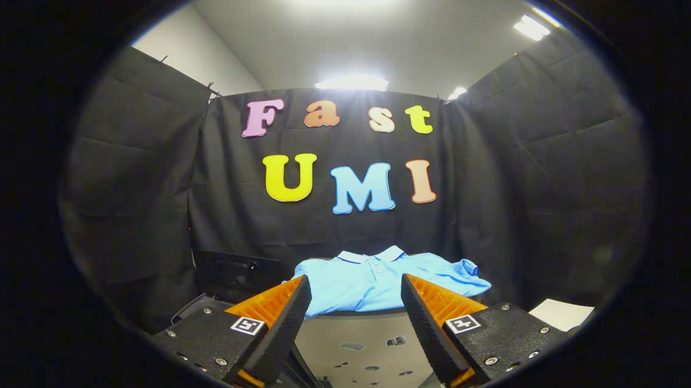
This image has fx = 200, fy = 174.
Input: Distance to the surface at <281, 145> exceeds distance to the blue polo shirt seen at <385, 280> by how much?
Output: 0.784m
